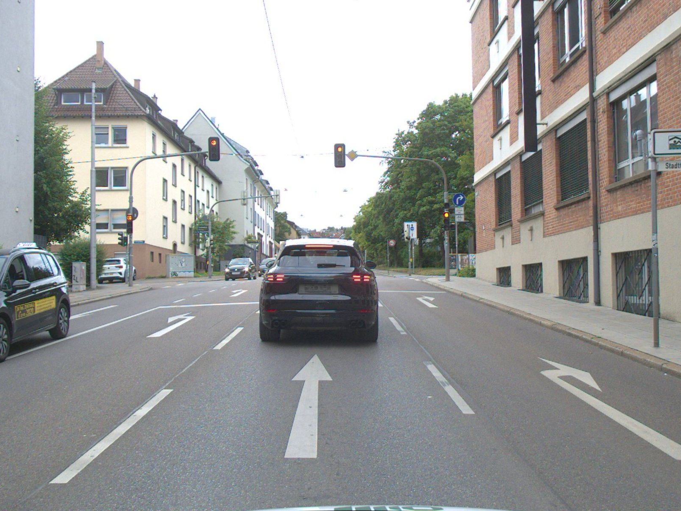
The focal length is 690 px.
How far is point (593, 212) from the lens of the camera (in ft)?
57.8

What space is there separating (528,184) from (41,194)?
832 inches

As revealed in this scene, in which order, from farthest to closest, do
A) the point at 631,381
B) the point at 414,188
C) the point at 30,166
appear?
the point at 414,188 > the point at 30,166 > the point at 631,381

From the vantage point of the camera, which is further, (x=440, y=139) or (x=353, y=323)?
(x=440, y=139)

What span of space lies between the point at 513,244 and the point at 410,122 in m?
34.9

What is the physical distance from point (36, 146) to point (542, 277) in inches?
907

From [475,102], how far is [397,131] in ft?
114

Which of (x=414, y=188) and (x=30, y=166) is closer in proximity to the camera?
(x=30, y=166)

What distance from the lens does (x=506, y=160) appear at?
85.3 ft

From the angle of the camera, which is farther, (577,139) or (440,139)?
(440,139)

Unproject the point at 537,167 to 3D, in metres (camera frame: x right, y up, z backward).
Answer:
(6.53, 2.78, -22.66)

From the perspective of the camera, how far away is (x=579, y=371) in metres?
8.92

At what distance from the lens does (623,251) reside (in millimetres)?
15729

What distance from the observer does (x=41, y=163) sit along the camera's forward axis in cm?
3106

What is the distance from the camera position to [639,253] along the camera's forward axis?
50.1 feet

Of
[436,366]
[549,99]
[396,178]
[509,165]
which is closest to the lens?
[436,366]

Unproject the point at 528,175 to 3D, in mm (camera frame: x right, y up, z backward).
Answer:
(6567, 2667, -23866)

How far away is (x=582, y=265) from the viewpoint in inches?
736

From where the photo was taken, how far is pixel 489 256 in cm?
2931

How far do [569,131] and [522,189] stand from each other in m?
4.78

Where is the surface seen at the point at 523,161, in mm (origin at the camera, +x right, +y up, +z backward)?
(6507, 3186, -24334)

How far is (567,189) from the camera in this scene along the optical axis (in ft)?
65.8

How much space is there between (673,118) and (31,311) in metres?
12.2
